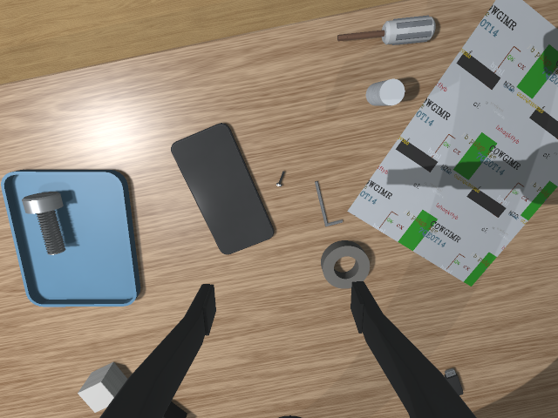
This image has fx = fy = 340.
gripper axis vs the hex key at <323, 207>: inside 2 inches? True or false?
False.

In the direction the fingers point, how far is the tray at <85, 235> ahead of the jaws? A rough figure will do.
0.25 metres.

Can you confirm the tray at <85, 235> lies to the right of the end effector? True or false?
False.

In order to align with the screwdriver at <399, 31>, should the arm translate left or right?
Right.

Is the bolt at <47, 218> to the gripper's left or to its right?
Left.

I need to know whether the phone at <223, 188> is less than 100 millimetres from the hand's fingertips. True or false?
False.

